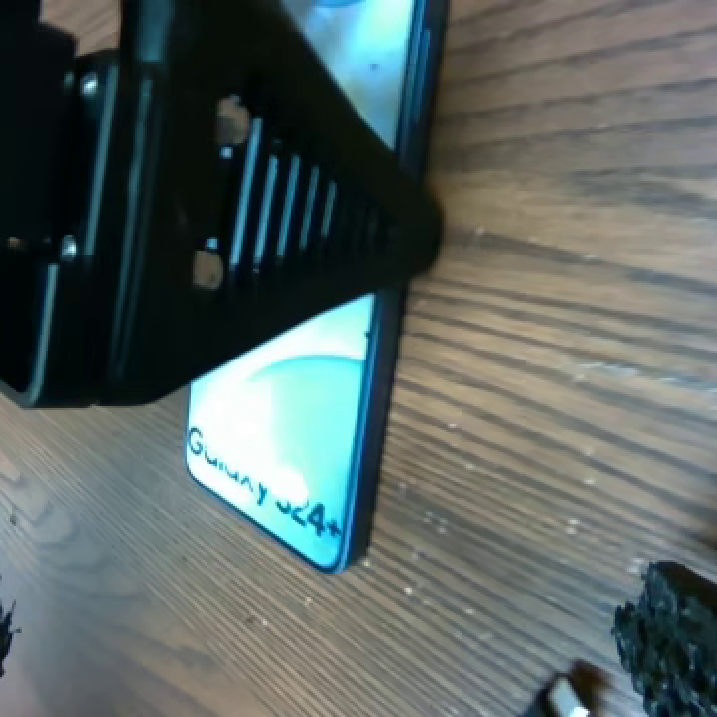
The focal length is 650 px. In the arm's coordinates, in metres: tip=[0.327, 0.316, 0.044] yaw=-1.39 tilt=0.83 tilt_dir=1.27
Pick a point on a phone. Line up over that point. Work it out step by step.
Phone: pixel (287, 409)
Where the gripper would land: (513, 510)
Error right in the image ≈ -0.062 m
Error up in the image ≈ 0.014 m
Image right, in the arm's axes = (cos(yaw), sin(yaw)) = (cos(-1.39), sin(-1.39)) = (0.180, -0.984)
Image up, in the arm's axes = (-sin(yaw), cos(yaw)) = (0.984, 0.180)
Move = error right · image right + error up · image up = -0.062 · (0.180, -0.984) + 0.014 · (0.984, 0.180) = (0.003, 0.064) m
New position = tip + move = (0.327, 0.316) + (0.003, 0.064) = (0.330, 0.380) m
Distance to move = √(0.003² + 0.064²) = 0.064 m
Lined up before moving (within 0.02 m)? 0.064 ≥ 0.02, so no
